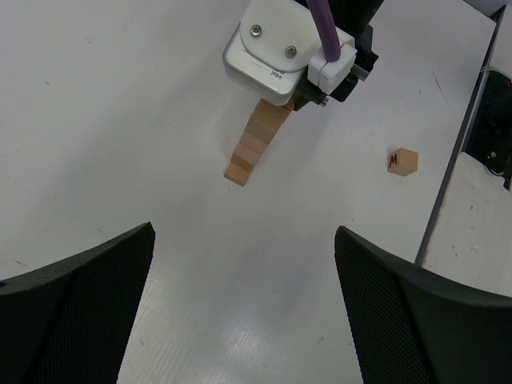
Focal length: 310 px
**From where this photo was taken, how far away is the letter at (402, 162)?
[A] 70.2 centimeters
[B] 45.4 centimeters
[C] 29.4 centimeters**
[B] 45.4 centimeters

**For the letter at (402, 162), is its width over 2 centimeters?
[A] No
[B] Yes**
[B] Yes

